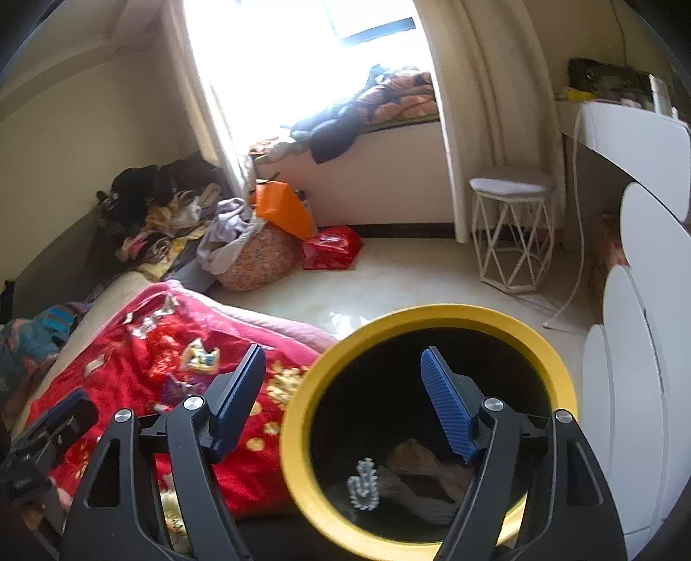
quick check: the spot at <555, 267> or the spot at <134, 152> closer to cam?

spot at <555, 267>

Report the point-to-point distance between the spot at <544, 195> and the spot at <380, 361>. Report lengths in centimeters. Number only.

80.1

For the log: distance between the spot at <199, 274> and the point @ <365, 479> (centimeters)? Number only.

170.8

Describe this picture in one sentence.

Black gripper jaws with blue pads are held over a bed with a red patterned blanket and a dark, yellow-rimmed bin, in a cluttered room with a bright window and piles of clothes.

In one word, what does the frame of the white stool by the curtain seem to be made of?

Metal

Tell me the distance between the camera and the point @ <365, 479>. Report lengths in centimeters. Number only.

21.7

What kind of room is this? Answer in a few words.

A cluttered bedroom

